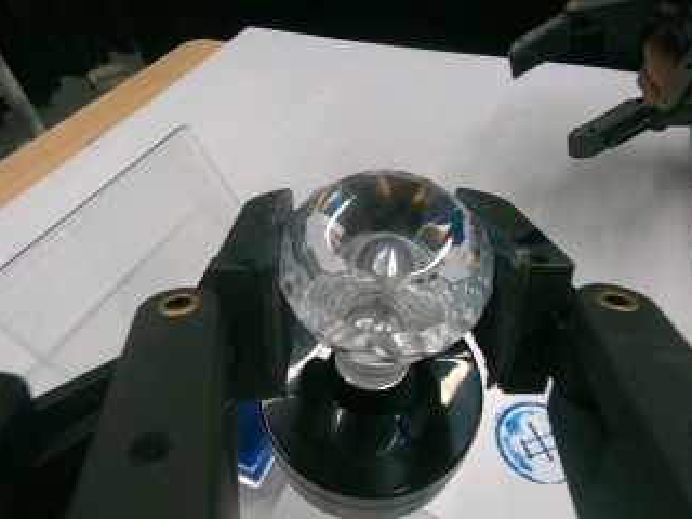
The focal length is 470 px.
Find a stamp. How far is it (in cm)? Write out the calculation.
Location: (526, 446)
Edges: (516, 405), (536, 483)
Size in the image = sqrt((536 - 516)^2 + (483 - 405)^2) = 81 px
Actual size ≈ 3.6 cm
Distance from the camera = focal length * actual size / size in the image = 470 * 3.6 / 81 = 20.9 cm
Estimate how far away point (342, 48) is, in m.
0.546
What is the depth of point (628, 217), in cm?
32.8
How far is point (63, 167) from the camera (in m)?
0.406
